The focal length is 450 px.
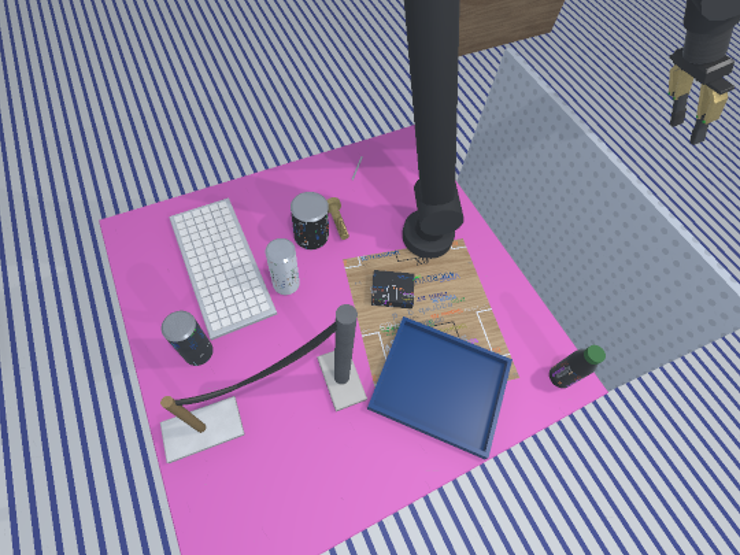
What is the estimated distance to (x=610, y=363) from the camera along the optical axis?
46.23 inches

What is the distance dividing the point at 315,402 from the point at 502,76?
91.3 cm

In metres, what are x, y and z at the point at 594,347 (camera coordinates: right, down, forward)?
(0.371, 0.115, 0.757)

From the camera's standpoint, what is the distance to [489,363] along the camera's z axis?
34.24 inches

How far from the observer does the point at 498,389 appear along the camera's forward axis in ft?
2.78

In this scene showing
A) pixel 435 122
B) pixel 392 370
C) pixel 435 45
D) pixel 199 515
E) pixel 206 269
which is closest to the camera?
pixel 435 45

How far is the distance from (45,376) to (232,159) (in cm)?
103.2

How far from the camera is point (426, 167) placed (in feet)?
2.48

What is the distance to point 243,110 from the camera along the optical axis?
6.701ft

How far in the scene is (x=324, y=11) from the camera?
2.44m

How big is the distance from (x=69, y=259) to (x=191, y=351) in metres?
1.18

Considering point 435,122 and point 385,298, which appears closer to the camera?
point 435,122

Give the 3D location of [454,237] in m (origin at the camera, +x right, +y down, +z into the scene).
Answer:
(0.179, -0.085, 0.966)

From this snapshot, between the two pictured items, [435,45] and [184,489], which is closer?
[435,45]

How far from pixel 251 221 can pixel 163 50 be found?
5.718ft

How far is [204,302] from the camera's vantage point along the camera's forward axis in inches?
34.25

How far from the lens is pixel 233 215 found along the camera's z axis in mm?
972
